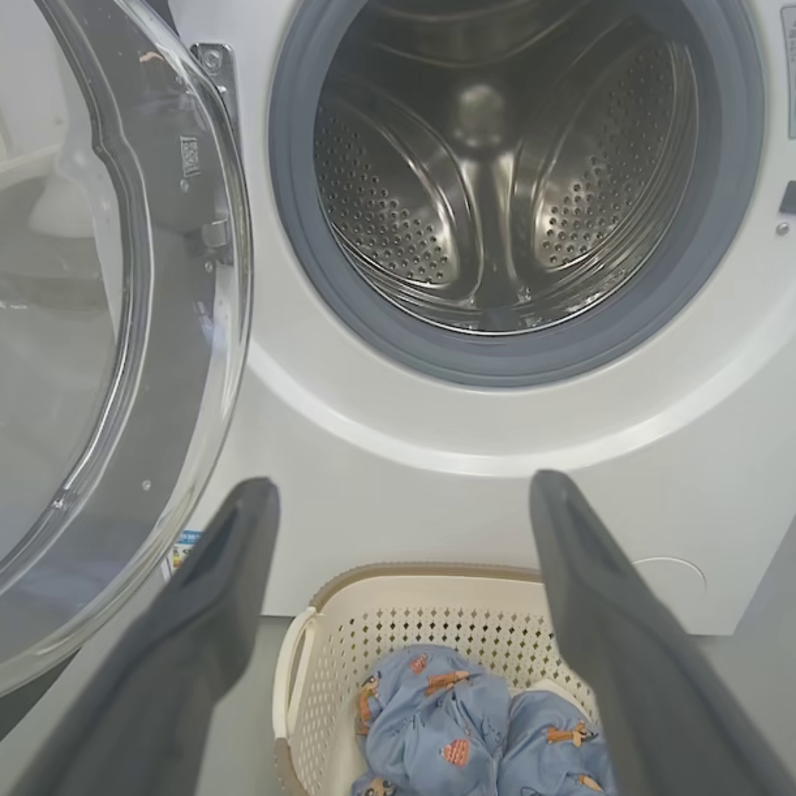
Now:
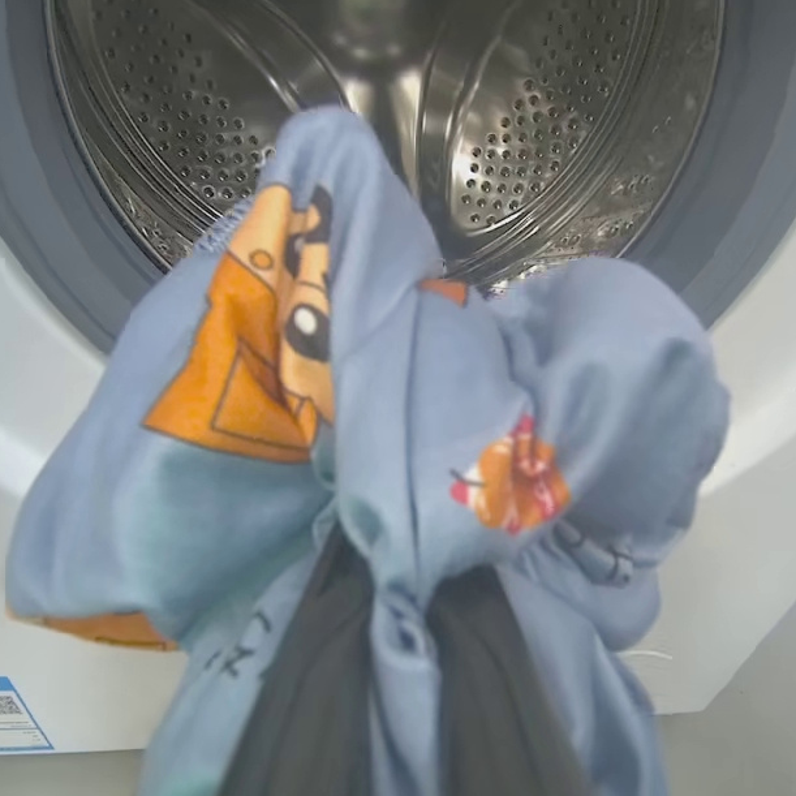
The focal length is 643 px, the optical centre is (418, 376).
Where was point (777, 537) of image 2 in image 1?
[768, 460]
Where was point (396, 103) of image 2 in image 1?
[496, 176]
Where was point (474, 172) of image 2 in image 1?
[553, 225]
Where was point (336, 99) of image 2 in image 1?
[454, 174]
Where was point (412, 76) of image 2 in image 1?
[507, 157]
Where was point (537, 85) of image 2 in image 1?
[600, 160]
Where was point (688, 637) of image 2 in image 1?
[713, 553]
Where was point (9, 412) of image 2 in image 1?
[274, 339]
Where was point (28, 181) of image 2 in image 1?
[311, 205]
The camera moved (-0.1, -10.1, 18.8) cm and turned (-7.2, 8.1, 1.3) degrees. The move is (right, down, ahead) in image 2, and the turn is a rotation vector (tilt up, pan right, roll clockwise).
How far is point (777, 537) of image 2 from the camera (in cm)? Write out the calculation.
Same point in image 1: (768, 460)
Lens distortion: small
Without the rotation = (768, 460) rotated by (7.2, -8.1, -1.3) degrees = (657, 370)
Shift in y = 370 - 537 = -167 px
Pixels from centre = 370 - 376 = -6 px
Depth = (focal length · move down - pixels from centre · move ahead) / shift = (643 · (-10.1) - (-6) · 18.8) / (-167) = (-6494.3 - (-112.8)) / (-167) = -6381.5 / (-167) = 38.2 cm
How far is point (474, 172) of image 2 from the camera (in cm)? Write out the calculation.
Same point in image 1: (553, 225)
Lens distortion: small
Without the rotation = (553, 225) rotated by (7.2, -8.1, -1.3) degrees = (459, 138)
Shift in y = 138 - 172 = -34 px
Pixels from centre = 138 - 376 = -238 px
Depth = (focal length · move down - pixels from centre · move ahead) / shift = (643 · (-10.1) - (-238) · 18.8) / (-34) = (-6494.3 - (-4474.4)) / (-34) = -2019.9 / (-34) = 59.4 cm
